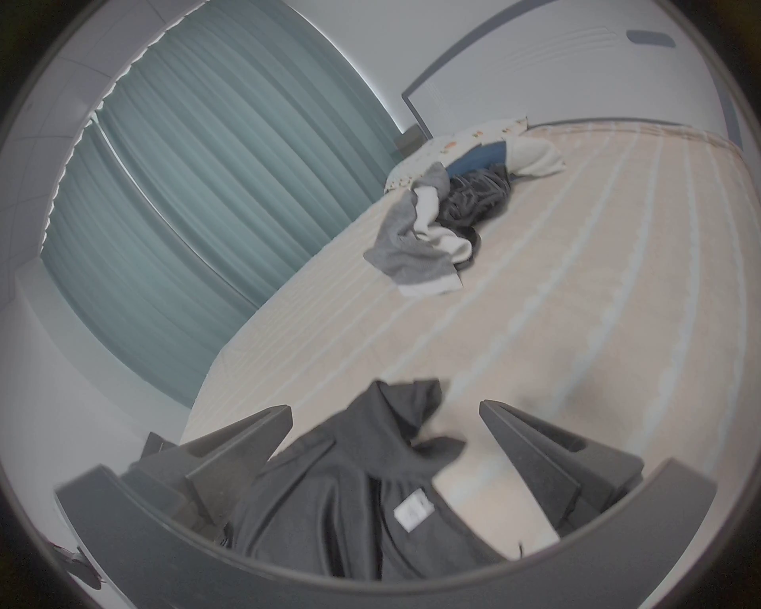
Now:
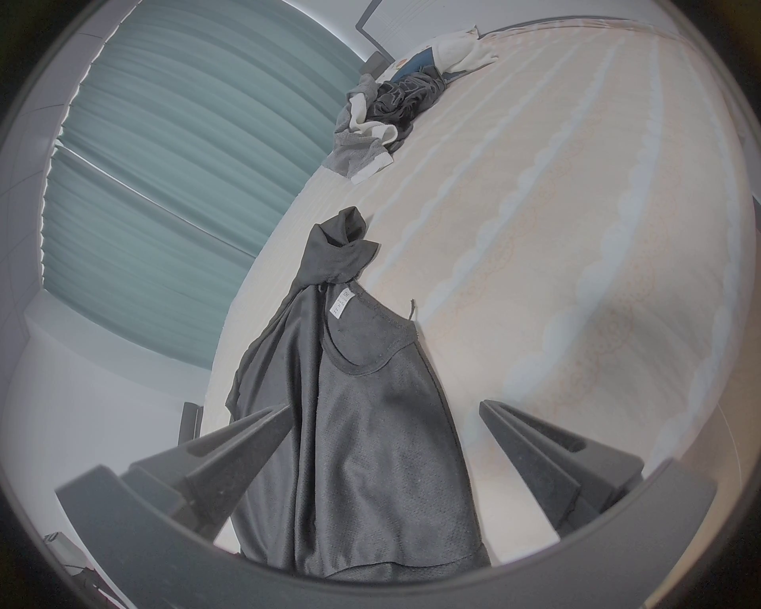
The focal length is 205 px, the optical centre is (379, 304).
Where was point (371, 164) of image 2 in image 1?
[433, 283]
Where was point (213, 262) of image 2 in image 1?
[211, 299]
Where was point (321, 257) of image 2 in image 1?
[392, 458]
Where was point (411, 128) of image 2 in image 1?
[480, 240]
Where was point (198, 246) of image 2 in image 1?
[200, 280]
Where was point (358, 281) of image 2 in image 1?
[436, 487]
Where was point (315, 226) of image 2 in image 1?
[374, 387]
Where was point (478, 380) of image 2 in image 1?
out of view
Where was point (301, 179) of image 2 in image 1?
[320, 239]
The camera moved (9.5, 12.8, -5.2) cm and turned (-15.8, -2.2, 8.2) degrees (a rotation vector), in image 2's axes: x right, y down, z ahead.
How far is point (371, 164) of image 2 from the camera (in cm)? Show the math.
Match in image 1: (433, 283)
Lens distortion: too large to triangulate
Depth ≈ 32.5 cm
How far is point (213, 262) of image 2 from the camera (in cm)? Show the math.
Match in image 1: (211, 299)
Lens distortion: too large to triangulate
Depth ≈ 140.5 cm
